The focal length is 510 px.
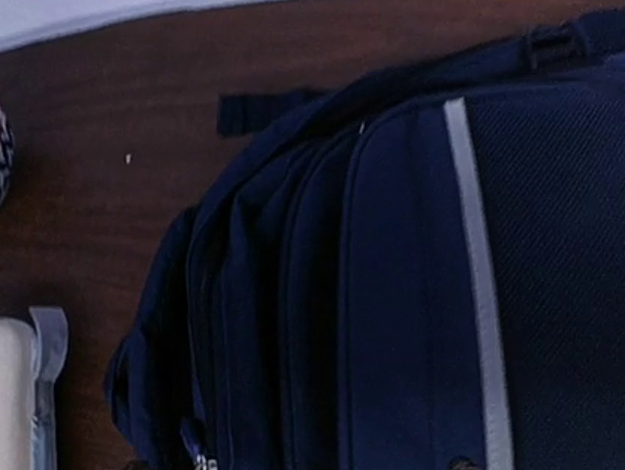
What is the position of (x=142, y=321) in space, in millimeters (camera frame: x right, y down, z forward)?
(-70, 36, 202)

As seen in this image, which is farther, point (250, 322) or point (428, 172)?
point (428, 172)

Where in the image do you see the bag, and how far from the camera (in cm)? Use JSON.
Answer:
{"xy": [477, 309], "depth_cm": 18.5}

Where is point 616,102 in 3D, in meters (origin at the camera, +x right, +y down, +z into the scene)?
(0.146, -0.062, 0.208)

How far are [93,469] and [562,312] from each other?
0.820ft

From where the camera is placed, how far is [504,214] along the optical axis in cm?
19.9

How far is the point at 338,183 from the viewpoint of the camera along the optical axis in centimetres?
22.2

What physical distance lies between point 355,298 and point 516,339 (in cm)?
6.4

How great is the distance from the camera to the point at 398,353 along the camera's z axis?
18.3cm

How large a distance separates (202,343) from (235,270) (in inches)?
1.22

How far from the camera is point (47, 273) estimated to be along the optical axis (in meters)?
0.30

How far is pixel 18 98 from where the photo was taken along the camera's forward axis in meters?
0.37

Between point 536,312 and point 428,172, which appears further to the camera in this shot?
point 428,172

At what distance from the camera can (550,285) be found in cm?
18.3

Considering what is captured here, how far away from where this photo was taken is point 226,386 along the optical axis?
0.17 metres

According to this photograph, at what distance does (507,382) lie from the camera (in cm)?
17.4

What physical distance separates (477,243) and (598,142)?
0.254 feet

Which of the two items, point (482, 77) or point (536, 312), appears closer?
point (536, 312)
